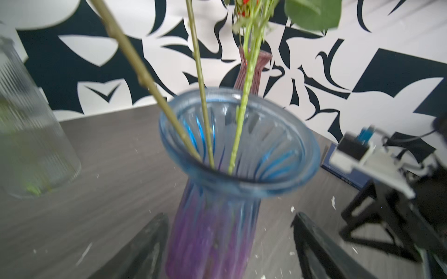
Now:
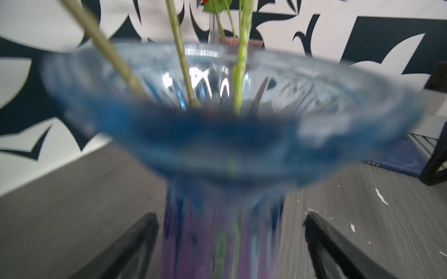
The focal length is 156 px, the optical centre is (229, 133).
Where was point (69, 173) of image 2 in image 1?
[123, 115]
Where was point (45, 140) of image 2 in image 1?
[115, 91]
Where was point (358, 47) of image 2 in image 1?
[374, 77]
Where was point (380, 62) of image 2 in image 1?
[393, 96]
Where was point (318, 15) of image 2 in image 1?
[342, 40]
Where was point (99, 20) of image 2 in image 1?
[163, 20]
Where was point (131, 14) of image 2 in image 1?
[185, 17]
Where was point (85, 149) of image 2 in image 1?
[135, 104]
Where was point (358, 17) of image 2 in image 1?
[379, 49]
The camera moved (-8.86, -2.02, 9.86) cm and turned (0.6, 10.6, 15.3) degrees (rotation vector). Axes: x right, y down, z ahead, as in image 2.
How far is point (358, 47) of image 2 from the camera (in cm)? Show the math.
Match in image 1: (374, 77)
Lens distortion: small, but non-square pixels can throw off triangulation
Depth by eye: about 48.0 cm
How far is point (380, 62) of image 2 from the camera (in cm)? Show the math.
Match in image 1: (393, 96)
Lens distortion: small
With the camera's turn undone = (393, 96) rotated by (-0.6, -10.6, -15.3) degrees = (329, 71)
Parallax in x = 329 - 380 = -51 px
Pixels from centre = 329 - 229 = 100 px
Depth = (focal length * move right - pixels from centre * move ahead) / parallax = (156 * (-8.86) - 100 * 9.86) / (-51) = (-1382.16 - 986) / (-51) = -2368.16 / (-51) = 46.4 cm
